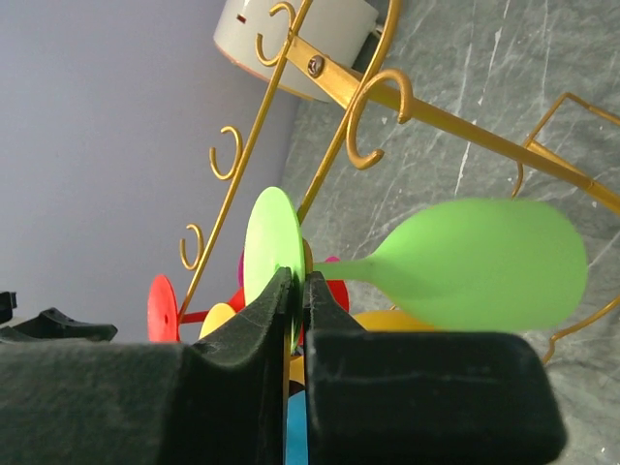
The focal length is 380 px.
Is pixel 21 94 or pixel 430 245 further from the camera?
pixel 21 94

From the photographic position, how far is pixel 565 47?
0.405 m

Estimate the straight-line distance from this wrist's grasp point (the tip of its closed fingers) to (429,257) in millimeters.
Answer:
61

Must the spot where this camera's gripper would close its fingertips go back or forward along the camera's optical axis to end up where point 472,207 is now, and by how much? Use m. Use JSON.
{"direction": "forward", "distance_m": 0.036}

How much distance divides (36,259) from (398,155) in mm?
711

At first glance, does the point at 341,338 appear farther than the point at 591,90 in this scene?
No

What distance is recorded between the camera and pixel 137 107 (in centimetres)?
76.6

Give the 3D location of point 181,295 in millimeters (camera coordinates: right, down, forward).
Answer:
(-321, 156, 899)

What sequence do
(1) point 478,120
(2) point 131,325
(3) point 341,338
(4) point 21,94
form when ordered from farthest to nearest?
(2) point 131,325
(4) point 21,94
(1) point 478,120
(3) point 341,338

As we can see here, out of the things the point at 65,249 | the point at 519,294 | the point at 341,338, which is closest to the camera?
the point at 341,338

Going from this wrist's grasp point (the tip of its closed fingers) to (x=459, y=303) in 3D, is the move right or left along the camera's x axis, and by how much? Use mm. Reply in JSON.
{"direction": "right", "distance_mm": 68}

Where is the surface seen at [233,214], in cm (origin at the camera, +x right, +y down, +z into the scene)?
(-20.1, -3.7, 92.1)

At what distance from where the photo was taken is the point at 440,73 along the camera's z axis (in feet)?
1.797

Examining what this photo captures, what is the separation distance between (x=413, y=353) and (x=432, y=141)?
0.551 meters

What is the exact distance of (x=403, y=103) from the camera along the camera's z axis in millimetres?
127

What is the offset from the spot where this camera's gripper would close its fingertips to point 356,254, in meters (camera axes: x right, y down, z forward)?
(0.071, 0.025, 0.499)

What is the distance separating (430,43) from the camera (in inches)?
22.57

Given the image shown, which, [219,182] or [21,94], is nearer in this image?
[21,94]

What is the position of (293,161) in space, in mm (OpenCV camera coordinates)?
(-57, -160, 892)

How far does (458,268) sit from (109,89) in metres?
0.790

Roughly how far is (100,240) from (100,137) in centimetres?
21.1

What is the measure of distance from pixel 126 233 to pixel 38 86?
31.2 centimetres

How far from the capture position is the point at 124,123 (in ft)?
2.498

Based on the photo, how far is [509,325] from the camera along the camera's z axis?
17.4 cm

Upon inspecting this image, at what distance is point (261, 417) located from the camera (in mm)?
59

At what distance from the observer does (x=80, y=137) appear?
72.9 cm

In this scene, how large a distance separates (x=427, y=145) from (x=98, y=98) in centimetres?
62.4
